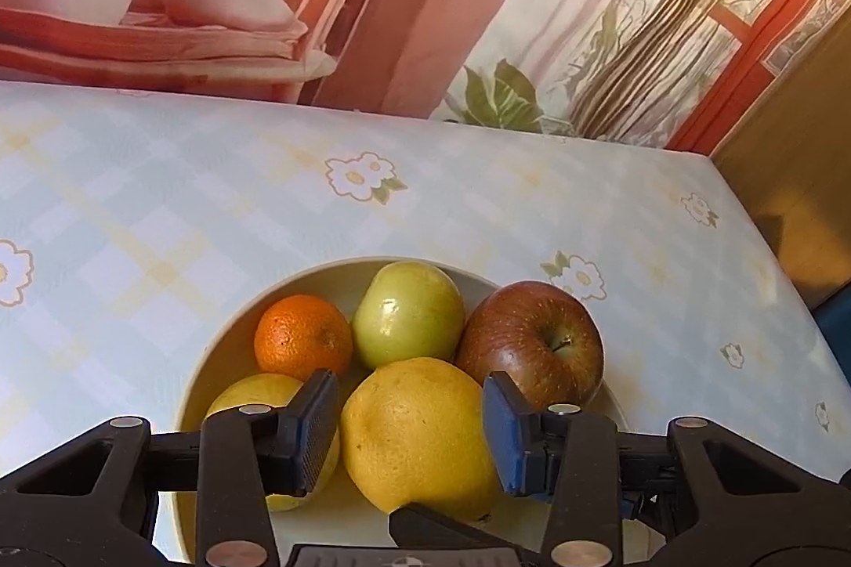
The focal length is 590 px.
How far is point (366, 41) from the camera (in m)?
0.431
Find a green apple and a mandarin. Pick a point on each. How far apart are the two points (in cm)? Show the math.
Green apple: pixel (408, 315), depth ~ 21.7 cm
Mandarin: pixel (304, 335), depth ~ 20.3 cm
Gap across the image ~ 3.7 cm
Depth gap = 21.7 - 20.3 = 1.4 cm
Total distance = sqrt(gap across the image**2 + depth gap**2) = sqrt(3.7**2 + 1.4**2) = 4.0 cm
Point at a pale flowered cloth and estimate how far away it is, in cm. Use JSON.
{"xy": [29, 225], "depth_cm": 21.8}
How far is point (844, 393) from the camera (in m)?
0.392
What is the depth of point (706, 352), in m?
0.346
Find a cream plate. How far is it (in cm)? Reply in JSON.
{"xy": [200, 381], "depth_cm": 18.6}
